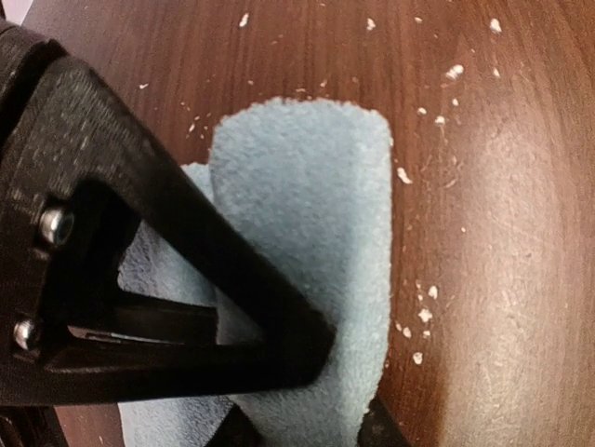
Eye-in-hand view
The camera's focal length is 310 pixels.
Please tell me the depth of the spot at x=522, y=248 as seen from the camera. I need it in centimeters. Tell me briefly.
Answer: Looking through the camera, the spot at x=522, y=248 is about 8.7cm away.
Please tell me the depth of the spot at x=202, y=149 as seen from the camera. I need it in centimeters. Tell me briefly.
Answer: Looking through the camera, the spot at x=202, y=149 is about 12.9cm away.
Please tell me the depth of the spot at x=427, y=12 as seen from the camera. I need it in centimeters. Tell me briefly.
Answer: Looking through the camera, the spot at x=427, y=12 is about 10.2cm away.
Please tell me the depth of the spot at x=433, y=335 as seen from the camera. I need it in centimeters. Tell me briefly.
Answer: Looking through the camera, the spot at x=433, y=335 is about 9.4cm away.
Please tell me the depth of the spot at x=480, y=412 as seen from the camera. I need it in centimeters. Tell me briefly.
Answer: Looking through the camera, the spot at x=480, y=412 is about 8.6cm away.
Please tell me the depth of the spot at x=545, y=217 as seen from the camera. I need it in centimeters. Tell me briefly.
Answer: Looking through the camera, the spot at x=545, y=217 is about 8.5cm away.
